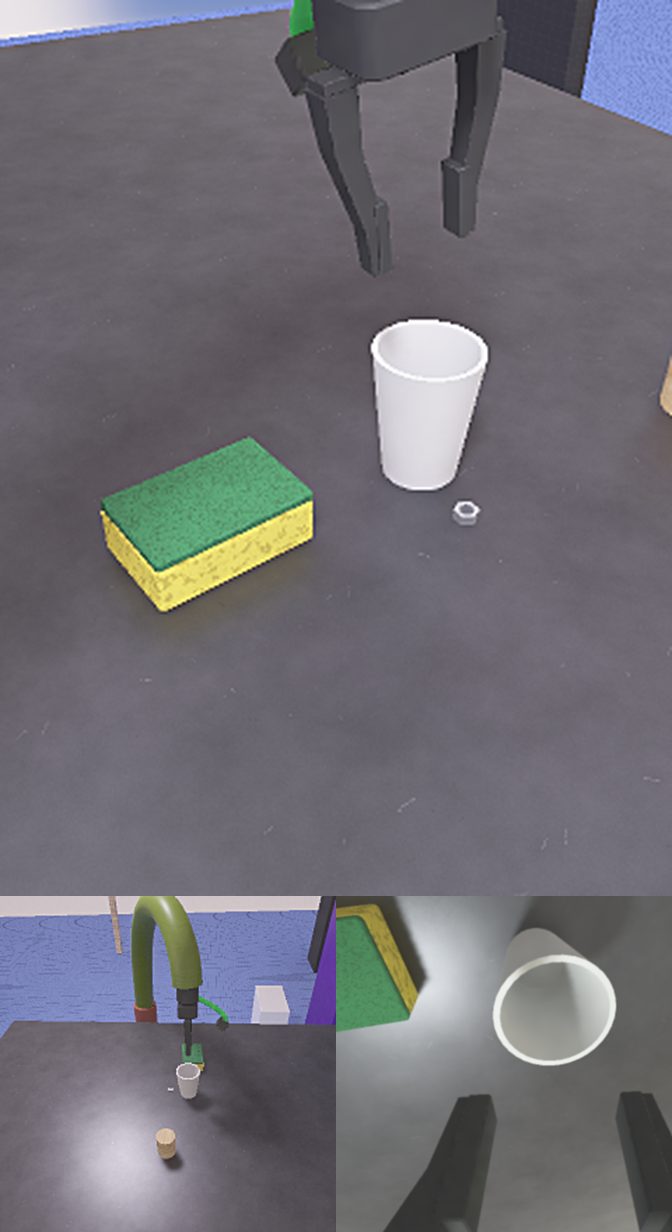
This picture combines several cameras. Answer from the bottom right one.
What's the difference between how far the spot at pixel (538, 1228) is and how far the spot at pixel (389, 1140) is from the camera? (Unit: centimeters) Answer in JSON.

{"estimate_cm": 19.2}

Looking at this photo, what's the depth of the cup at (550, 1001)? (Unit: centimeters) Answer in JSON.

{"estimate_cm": 20.7}

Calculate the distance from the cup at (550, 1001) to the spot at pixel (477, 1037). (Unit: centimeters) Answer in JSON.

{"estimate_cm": 7.8}

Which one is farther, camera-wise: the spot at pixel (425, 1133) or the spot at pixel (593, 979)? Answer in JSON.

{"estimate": "spot at pixel (425, 1133)"}

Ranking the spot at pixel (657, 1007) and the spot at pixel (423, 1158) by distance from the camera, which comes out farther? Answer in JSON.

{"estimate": "spot at pixel (423, 1158)"}

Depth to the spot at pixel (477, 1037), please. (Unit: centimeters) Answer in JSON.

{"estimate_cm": 25.5}

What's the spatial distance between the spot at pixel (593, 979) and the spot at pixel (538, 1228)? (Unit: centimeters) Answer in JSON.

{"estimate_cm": 51.8}

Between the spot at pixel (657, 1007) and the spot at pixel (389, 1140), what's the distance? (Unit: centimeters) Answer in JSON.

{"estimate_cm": 30.7}

